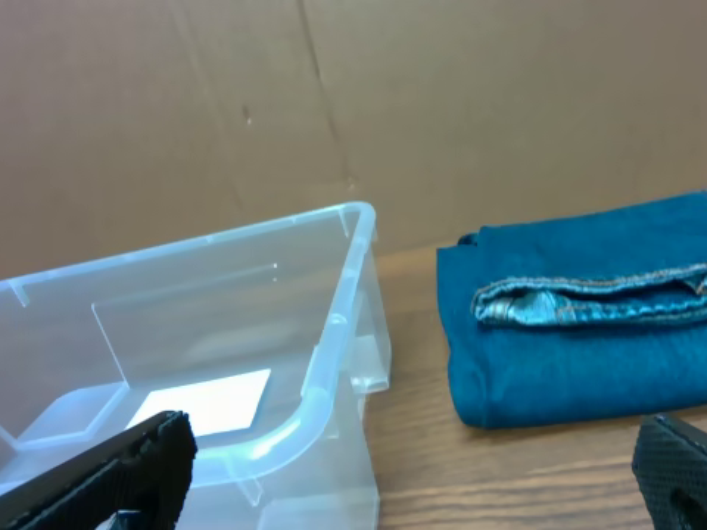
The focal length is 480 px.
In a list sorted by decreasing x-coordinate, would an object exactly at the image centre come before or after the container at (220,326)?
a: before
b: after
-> a: before
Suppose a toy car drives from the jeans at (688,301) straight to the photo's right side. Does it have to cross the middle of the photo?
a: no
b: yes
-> a: no
